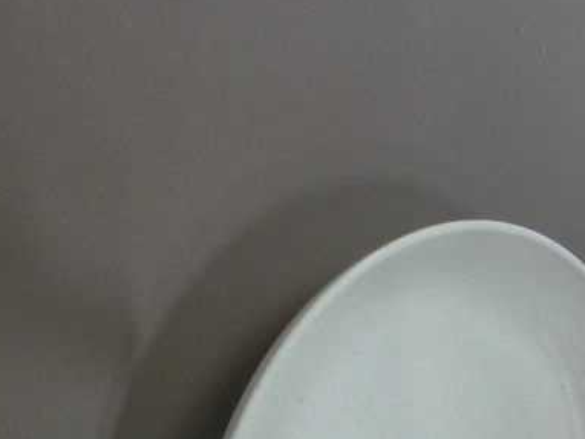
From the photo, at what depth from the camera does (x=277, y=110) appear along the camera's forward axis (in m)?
0.23

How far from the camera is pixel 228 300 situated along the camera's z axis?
222mm

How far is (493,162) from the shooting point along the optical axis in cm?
28.3

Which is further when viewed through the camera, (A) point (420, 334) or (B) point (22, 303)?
(A) point (420, 334)

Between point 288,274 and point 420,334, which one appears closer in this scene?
point 288,274

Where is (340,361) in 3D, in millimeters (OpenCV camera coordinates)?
(15, 46, 240)

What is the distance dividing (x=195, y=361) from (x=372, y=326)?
64 mm

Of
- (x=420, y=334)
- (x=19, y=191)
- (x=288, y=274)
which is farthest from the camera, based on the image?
(x=420, y=334)

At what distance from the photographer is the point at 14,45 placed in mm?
180

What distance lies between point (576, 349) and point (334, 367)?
113 mm

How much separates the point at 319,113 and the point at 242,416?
0.10 m

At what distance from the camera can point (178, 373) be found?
213 mm

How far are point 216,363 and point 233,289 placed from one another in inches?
0.89

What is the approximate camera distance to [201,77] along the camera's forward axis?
0.21 metres

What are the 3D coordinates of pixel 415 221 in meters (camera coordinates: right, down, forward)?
(0.044, 0.000, 0.262)

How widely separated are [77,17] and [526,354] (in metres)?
0.21

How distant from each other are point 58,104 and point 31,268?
0.147 ft

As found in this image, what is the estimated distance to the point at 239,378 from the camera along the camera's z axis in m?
0.23

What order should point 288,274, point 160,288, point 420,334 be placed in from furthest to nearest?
point 420,334, point 288,274, point 160,288

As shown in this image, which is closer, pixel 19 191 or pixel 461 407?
pixel 19 191

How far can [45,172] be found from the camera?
7.38 inches

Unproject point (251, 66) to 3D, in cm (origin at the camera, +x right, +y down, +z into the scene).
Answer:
(-1.3, -4.8, 22.2)

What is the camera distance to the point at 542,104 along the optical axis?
0.30 m
